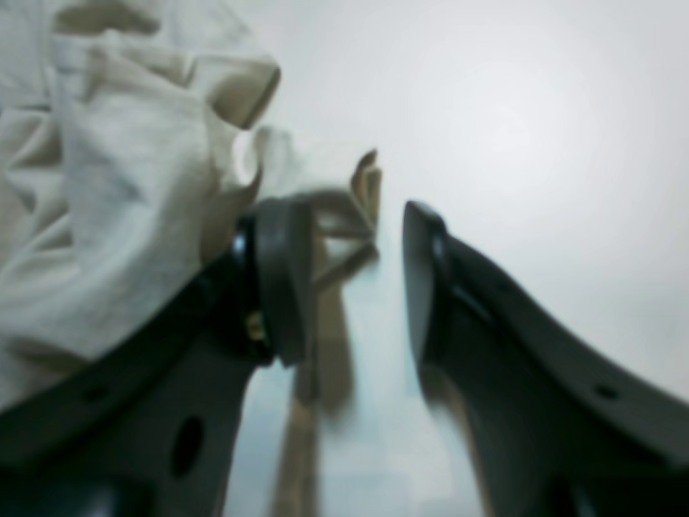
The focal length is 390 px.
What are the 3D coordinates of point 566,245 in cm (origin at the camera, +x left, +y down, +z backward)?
(-6.3, -0.4, -11.0)

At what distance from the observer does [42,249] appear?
13.0cm

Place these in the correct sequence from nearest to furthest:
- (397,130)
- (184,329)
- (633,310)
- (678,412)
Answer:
(678,412), (184,329), (633,310), (397,130)

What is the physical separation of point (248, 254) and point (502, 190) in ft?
0.26

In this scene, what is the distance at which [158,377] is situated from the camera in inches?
2.41

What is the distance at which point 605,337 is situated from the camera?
0.10 m

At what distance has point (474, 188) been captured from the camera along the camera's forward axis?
0.12 metres

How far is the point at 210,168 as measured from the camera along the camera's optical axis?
0.12m

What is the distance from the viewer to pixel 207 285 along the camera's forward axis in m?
0.09

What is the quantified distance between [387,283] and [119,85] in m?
0.11

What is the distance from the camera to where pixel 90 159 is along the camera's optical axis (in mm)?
126

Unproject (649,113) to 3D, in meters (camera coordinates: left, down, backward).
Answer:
(-0.086, -0.041, -0.108)

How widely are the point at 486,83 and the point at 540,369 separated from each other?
101mm

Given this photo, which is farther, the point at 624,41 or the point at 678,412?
the point at 624,41

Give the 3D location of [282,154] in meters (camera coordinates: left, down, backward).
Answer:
(0.019, -0.032, -0.123)

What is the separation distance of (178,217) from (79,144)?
0.04 m

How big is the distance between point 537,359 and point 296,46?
143mm

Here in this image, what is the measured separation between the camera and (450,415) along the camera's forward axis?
114 millimetres

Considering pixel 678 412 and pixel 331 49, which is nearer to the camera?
pixel 678 412

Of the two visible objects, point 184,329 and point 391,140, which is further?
point 391,140

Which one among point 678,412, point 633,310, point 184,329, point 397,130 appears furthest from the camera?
point 397,130

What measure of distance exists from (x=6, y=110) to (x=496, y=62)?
195mm

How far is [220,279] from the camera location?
0.287 ft
